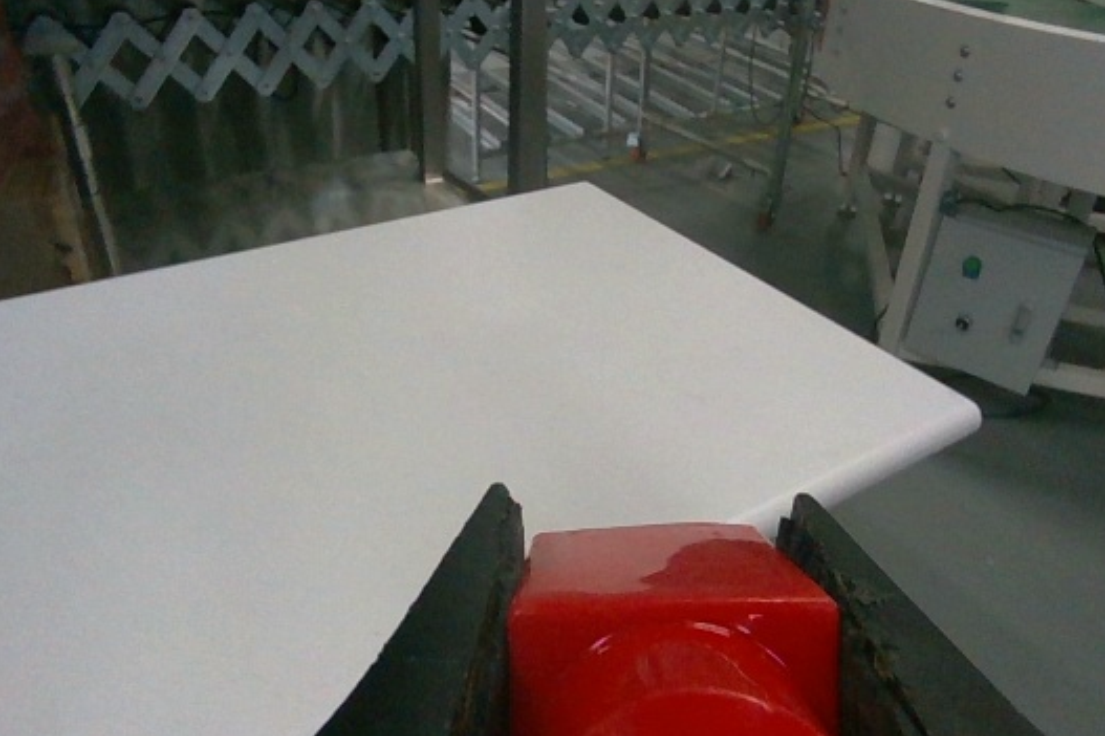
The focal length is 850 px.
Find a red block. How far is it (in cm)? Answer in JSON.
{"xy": [674, 636], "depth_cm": 7.5}
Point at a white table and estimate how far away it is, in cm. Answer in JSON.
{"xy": [309, 416], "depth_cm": 55.2}
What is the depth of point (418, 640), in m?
0.07
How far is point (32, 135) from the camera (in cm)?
121.4
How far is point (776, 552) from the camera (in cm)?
8.9
